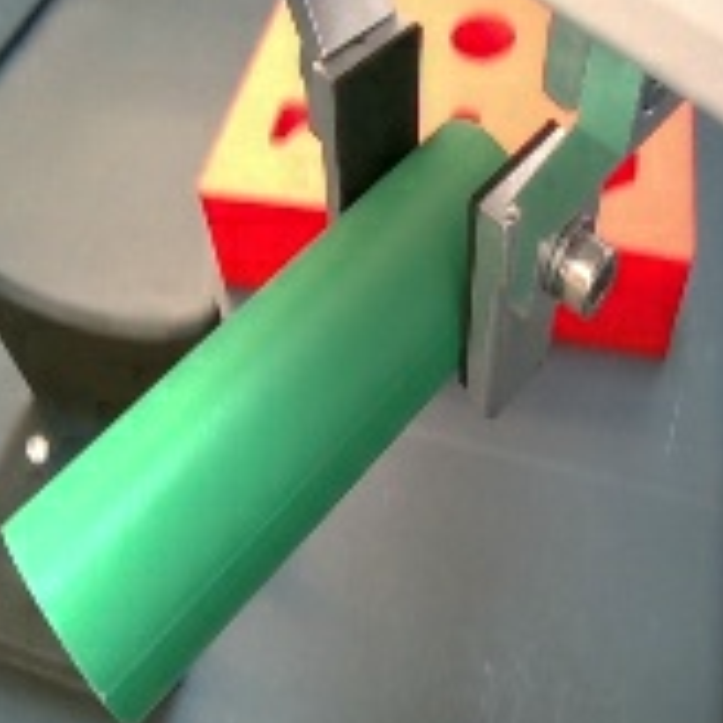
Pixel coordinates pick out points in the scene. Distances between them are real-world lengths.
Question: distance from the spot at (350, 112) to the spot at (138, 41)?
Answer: 414 millimetres

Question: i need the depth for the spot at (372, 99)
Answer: 147 millimetres

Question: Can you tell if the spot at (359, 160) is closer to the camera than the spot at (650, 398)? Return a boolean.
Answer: True

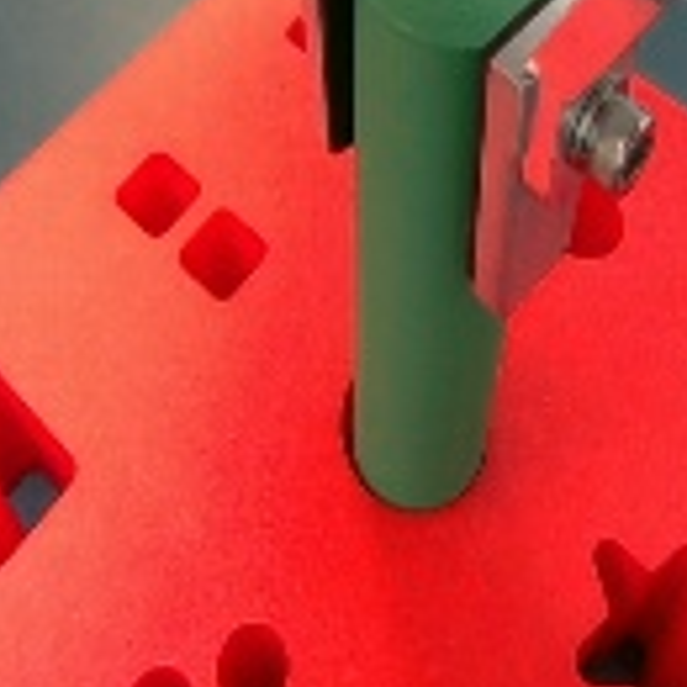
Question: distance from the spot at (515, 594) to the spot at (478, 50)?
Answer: 101 millimetres

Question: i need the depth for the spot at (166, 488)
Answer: 193 millimetres

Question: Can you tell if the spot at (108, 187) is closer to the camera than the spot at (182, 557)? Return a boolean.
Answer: False

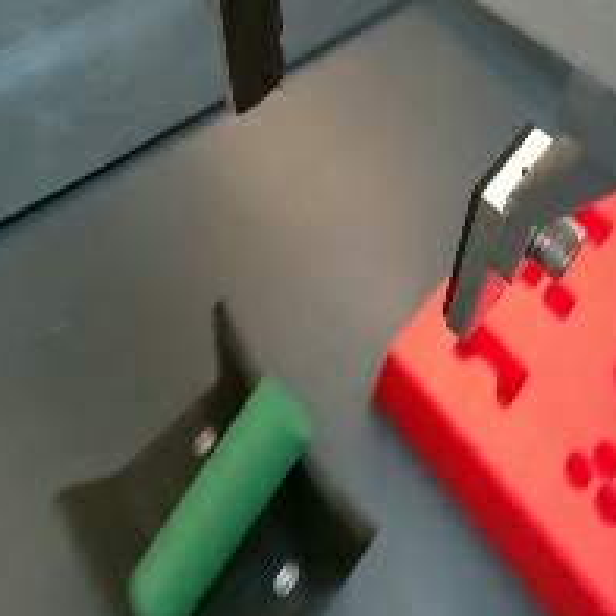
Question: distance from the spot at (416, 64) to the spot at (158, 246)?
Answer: 293 millimetres

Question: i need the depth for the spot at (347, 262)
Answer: 378 millimetres

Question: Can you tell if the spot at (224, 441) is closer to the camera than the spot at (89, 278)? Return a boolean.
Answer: True

